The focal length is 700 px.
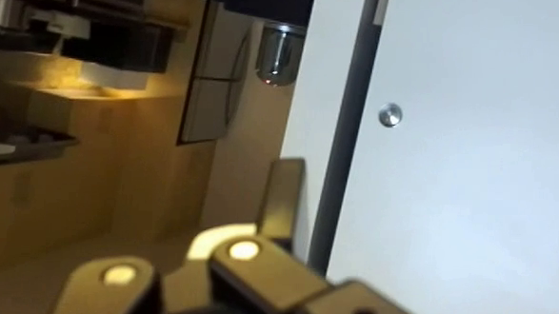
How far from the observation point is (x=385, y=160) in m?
1.695

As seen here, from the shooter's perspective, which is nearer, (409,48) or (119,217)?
(409,48)

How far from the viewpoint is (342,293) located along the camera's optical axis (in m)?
0.098

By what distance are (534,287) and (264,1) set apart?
0.989 m

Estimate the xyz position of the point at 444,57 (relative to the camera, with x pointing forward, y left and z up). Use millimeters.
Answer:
(1639, -397, 240)

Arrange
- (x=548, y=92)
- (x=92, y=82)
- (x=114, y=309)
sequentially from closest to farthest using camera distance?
(x=114, y=309) → (x=548, y=92) → (x=92, y=82)

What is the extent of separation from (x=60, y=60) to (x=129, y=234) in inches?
49.23

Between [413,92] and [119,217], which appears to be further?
[119,217]

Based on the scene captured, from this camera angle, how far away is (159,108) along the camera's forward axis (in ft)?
16.106

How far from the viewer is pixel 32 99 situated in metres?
4.427

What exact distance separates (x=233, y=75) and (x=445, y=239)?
3.665m

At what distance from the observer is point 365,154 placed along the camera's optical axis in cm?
170.9

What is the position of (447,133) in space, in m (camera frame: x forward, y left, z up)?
(1.646, -0.404, 0.056)

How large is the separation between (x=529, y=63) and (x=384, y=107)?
1.187 ft

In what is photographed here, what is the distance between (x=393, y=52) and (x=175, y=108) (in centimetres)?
332.8

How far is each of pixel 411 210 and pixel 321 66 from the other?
418 millimetres

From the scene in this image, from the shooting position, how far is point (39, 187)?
4302 millimetres

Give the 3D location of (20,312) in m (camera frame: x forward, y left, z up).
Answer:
(3.564, 1.215, -0.735)

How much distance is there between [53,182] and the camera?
4.391 metres

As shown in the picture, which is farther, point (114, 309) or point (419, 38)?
point (419, 38)

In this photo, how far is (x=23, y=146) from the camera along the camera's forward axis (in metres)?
4.108

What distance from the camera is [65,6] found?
13.643 ft

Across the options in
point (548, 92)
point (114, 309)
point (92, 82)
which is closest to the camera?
point (114, 309)
